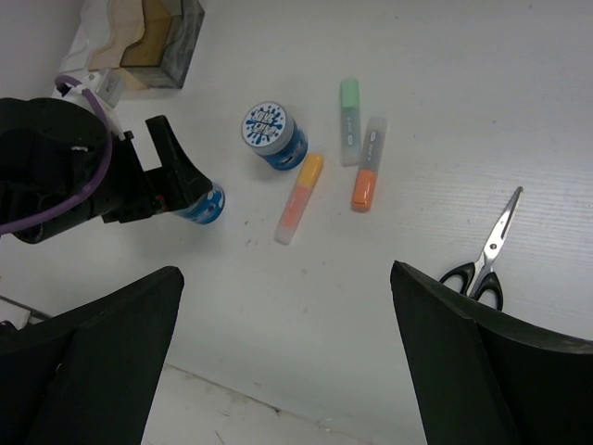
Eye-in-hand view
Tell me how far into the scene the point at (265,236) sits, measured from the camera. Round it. 48 centimeters.
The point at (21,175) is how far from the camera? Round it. 26 centimeters.
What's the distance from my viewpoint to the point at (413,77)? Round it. 46 centimeters.
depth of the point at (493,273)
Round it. 37 centimeters.
